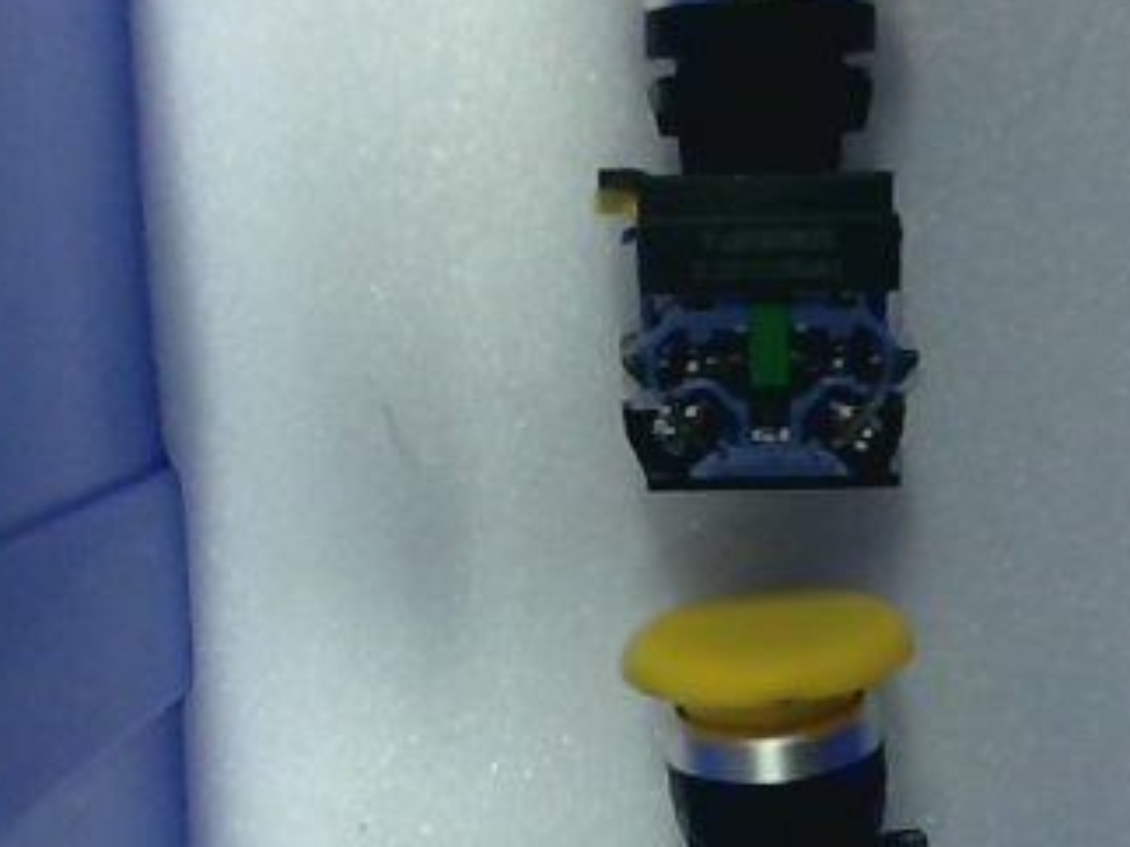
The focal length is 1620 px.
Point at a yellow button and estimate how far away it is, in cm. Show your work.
Location: (743, 659)
Edge pixels: (624, 661), (907, 661)
Apparent span = 907 − 624 = 283 px
Physical span ≈ 3.8 cm
Depth = focal length × physical span ÷ apparent span = 1620 × 3.8 ÷ 283 = 21.8 cm
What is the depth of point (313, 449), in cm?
23.4
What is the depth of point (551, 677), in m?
0.24
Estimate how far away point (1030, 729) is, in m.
0.24
